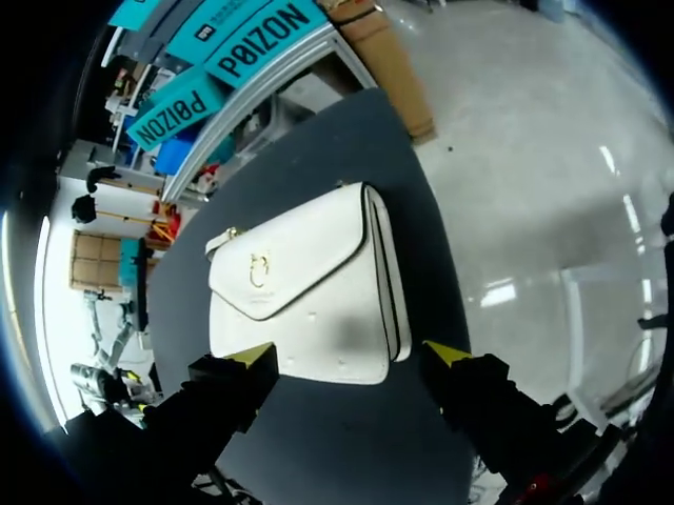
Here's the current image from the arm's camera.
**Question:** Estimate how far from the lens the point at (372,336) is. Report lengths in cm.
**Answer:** 11.7

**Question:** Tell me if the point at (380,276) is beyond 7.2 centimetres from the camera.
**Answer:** yes

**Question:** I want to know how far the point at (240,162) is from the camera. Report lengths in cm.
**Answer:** 165.3

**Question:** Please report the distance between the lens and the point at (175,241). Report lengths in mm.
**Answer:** 486

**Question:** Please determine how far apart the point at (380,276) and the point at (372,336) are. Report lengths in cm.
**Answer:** 3.4

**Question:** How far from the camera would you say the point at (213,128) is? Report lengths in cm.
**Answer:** 53.5

